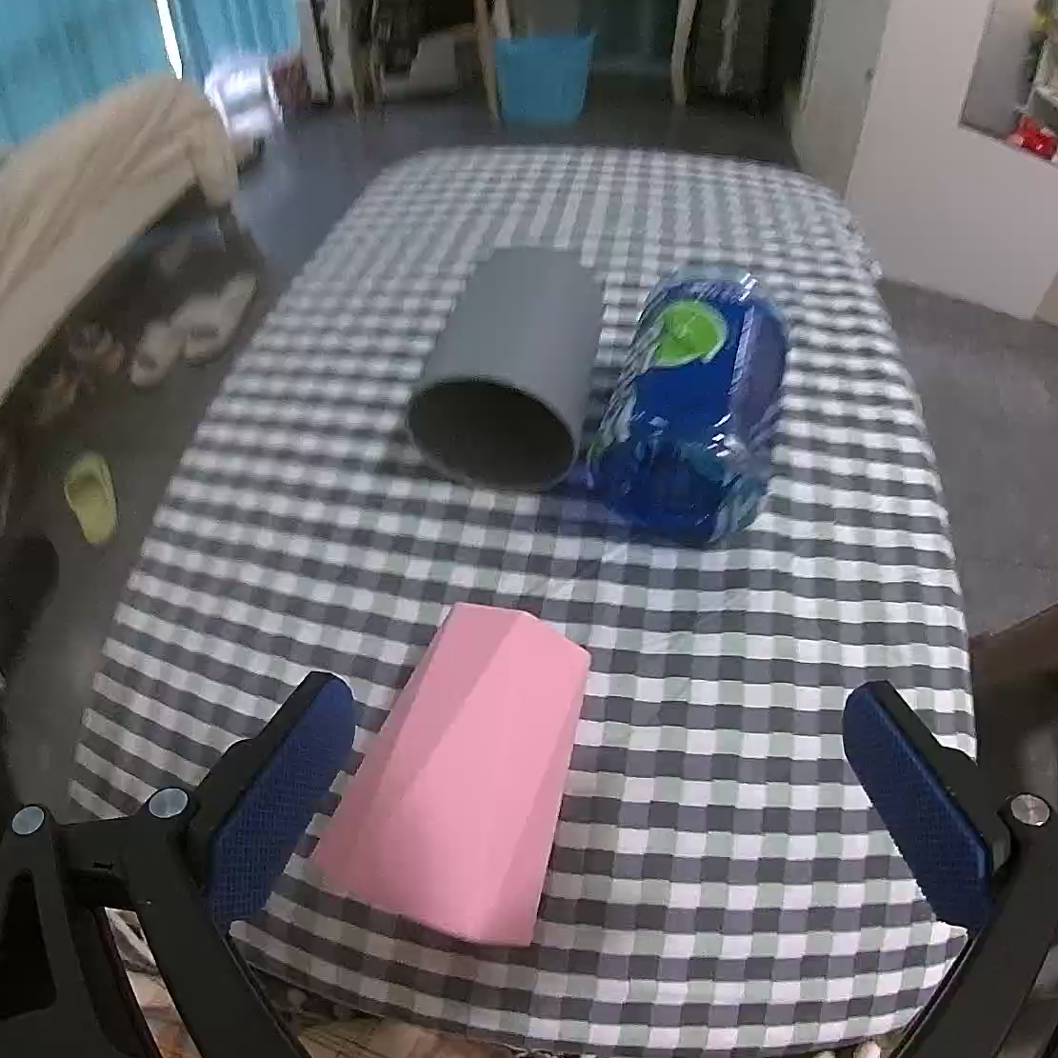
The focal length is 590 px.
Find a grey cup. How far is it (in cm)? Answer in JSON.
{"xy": [507, 367], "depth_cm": 20.5}
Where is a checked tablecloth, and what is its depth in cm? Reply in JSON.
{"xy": [697, 776], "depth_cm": 19.2}
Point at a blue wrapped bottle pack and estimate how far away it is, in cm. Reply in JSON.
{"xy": [688, 414], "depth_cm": 19.9}
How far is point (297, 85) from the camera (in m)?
1.920
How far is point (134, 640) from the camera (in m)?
0.211
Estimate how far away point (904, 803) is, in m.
0.077
